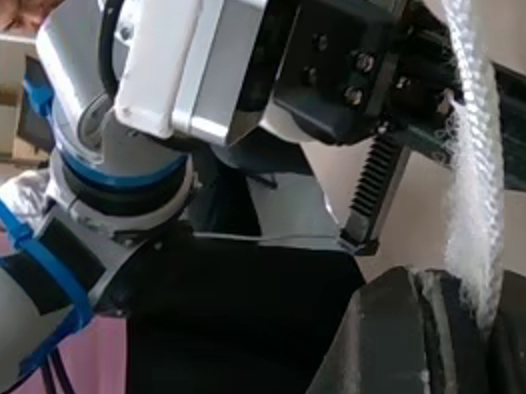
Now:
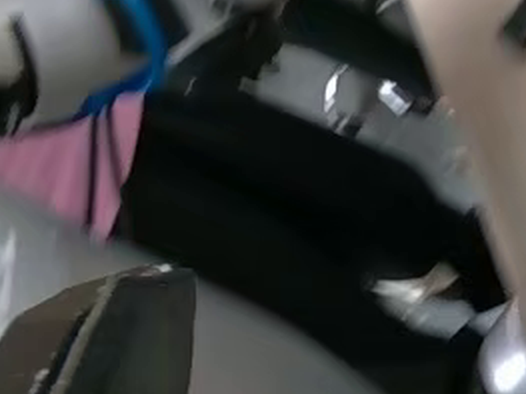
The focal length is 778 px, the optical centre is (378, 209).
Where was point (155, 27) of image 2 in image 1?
[69, 275]
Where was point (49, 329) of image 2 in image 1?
on the gripper
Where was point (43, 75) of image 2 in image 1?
out of view
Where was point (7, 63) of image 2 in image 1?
out of view
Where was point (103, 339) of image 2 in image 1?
on the gripper
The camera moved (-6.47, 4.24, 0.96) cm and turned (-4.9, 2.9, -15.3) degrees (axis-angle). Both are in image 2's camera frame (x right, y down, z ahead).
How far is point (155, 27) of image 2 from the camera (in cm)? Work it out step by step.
Same point in image 1: (69, 275)
Lens distortion: small
Without the rotation = (69, 275) rotated by (4.9, -2.9, 15.3) degrees = (25, 119)
Parallax in x = 25 - 155 = -130 px
Pixels from centre = 25 - 378 = -353 px
Depth = (focal length · move right - pixels from centre · move ahead) / parallax = (778 · (-6.47) - (-353) · 0.96) / (-130) = (-5033.66 - (-338.88)) / (-130) = -4694.78 / (-130) = 36.1 cm
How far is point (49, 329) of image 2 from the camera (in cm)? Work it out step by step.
Same point in image 1: it moves with the camera, so can't triangulate
Depth by eye ≈ 7.4 cm
